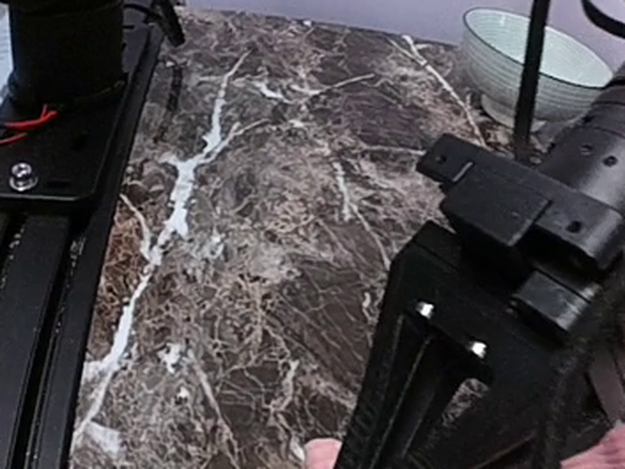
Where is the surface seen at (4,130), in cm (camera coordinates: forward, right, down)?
(28.2, -15.7, -5.6)

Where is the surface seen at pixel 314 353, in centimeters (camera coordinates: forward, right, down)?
(23.0, 0.1, 4.6)

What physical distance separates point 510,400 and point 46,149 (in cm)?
24.2

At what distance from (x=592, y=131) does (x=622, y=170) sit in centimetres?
1.9

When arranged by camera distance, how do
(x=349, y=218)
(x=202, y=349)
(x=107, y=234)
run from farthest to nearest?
1. (x=349, y=218)
2. (x=107, y=234)
3. (x=202, y=349)

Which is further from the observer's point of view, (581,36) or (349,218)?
(581,36)

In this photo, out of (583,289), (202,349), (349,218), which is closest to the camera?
(583,289)

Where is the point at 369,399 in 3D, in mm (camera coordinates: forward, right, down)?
(170, 16, 47)

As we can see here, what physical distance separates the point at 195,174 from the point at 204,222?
0.037m

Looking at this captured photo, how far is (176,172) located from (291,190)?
0.058 metres

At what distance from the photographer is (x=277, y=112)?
14.08 inches

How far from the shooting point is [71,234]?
0.258 m

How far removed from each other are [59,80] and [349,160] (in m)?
0.162

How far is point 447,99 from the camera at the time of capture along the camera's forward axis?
41.5cm

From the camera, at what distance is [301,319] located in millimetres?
242

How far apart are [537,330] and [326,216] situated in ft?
0.539

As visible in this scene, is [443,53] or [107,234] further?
[443,53]

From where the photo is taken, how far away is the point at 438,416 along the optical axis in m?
0.179

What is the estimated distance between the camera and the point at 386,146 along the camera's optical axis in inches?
13.87

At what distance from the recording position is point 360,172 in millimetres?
326

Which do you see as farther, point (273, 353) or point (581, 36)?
point (581, 36)

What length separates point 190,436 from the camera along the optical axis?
0.194m

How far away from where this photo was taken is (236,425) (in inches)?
7.90
